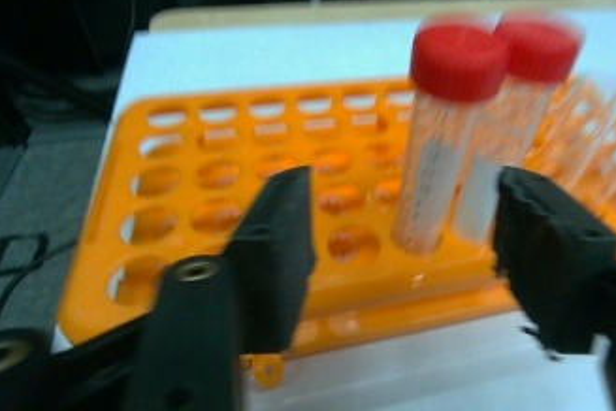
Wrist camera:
In this image, the depth of the orange plastic rack is roughly 6.9 in.
The red cap at (460,57) is roughly 0.8 in across.
The red cap at (460,57) is at a depth of 3.5 in.
